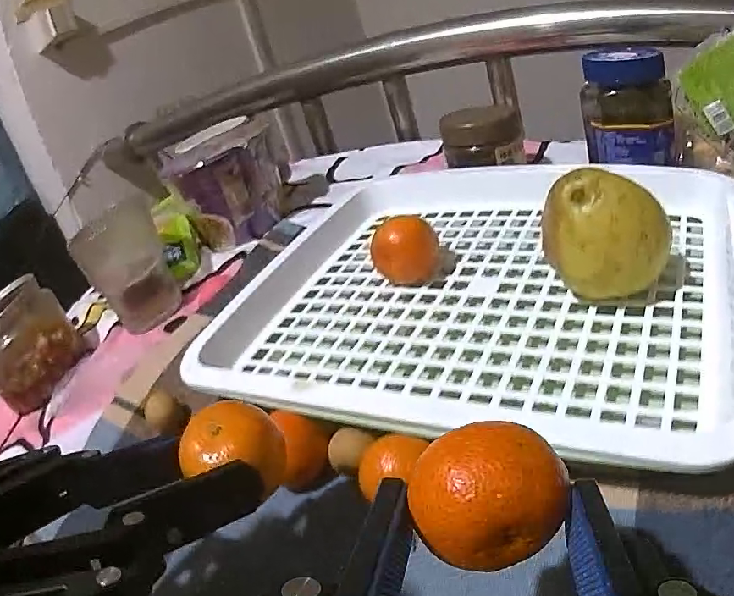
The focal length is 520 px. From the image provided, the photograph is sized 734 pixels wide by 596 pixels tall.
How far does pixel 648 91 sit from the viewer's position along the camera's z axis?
310mm

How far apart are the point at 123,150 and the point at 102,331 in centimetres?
60.8

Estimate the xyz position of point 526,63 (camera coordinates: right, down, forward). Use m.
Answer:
(0.458, -0.747, 1.465)

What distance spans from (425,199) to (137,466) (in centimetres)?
32.1

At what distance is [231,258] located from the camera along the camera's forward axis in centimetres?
50.0

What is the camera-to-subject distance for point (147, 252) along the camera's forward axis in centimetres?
45.3

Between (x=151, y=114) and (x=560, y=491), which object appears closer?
(x=560, y=491)

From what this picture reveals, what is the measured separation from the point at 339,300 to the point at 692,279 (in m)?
0.224

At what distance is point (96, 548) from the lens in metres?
0.112

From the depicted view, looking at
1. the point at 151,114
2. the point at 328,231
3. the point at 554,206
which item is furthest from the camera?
the point at 151,114

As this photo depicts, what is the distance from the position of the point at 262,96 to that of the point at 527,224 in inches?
21.03

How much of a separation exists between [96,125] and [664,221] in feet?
3.612

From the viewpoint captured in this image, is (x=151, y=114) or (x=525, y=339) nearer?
(x=525, y=339)

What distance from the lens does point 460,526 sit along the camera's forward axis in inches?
3.97

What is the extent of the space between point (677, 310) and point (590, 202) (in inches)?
2.99

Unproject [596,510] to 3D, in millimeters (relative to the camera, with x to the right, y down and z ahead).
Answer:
(45, 43, 91)

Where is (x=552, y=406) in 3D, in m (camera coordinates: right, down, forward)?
(0.082, 0.048, 0.217)

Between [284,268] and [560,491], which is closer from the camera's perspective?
[560,491]

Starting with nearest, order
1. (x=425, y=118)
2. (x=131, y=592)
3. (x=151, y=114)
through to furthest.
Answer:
(x=131, y=592) < (x=151, y=114) < (x=425, y=118)

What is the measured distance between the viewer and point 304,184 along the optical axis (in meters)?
0.627

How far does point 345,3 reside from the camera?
5.281 ft

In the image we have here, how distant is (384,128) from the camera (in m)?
1.816

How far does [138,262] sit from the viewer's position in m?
0.449
